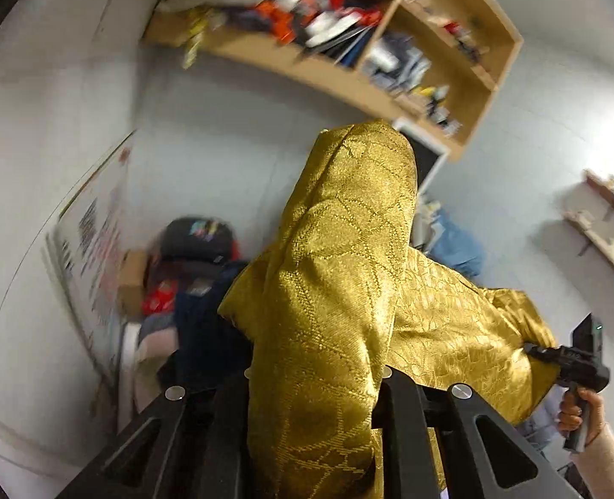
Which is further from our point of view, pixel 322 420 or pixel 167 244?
pixel 167 244

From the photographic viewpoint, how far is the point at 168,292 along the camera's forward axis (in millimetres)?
1052

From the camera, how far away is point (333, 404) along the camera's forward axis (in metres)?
0.06

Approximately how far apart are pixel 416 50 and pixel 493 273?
1.59 meters

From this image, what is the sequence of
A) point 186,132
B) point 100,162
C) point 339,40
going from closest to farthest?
point 100,162, point 339,40, point 186,132

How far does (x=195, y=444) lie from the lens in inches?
2.42

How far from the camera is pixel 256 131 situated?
1076mm

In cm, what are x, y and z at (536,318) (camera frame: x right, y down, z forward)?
(38.2, 11.5, 30.2)

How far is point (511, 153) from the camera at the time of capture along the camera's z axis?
1.45 m

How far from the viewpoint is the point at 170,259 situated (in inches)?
43.52

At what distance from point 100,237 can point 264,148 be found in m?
0.80

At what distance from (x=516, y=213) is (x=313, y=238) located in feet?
6.75

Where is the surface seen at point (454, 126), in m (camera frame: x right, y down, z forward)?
(0.787, -0.669, 1.137)

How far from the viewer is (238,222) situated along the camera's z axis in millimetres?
1362

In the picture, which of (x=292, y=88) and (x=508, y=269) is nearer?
(x=292, y=88)

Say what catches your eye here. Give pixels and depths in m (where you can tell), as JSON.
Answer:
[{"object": "dark blue garment", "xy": [200, 334]}, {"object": "gold patterned cloth", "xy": [345, 266], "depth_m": 0.078}, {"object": "wooden shelf", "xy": [469, 108], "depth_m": 1.074}]

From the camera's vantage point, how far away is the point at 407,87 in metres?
0.88
